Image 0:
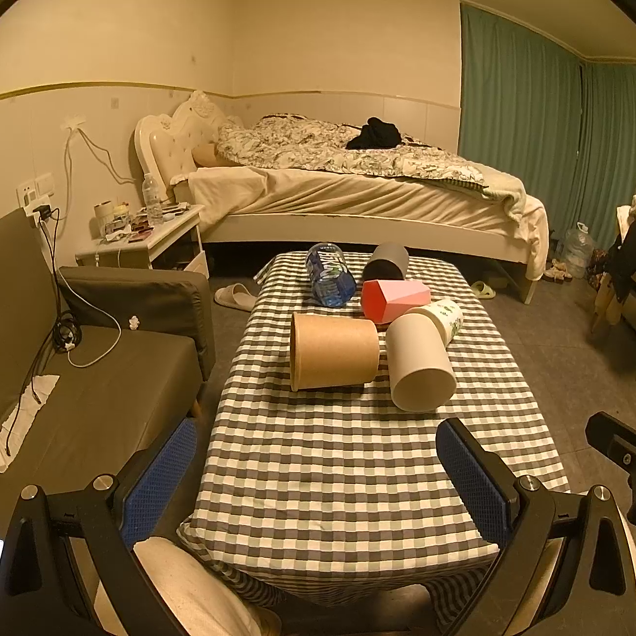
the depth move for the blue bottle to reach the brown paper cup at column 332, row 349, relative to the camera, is closer
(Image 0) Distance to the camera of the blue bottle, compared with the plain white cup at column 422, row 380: farther.
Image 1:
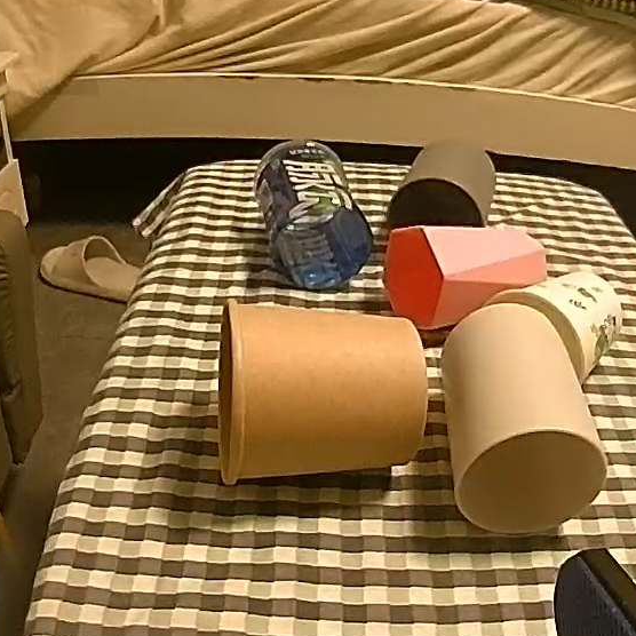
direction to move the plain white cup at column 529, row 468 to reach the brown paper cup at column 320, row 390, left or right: left
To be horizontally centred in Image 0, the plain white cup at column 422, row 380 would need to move left.
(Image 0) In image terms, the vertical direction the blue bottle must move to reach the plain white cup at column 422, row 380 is down.
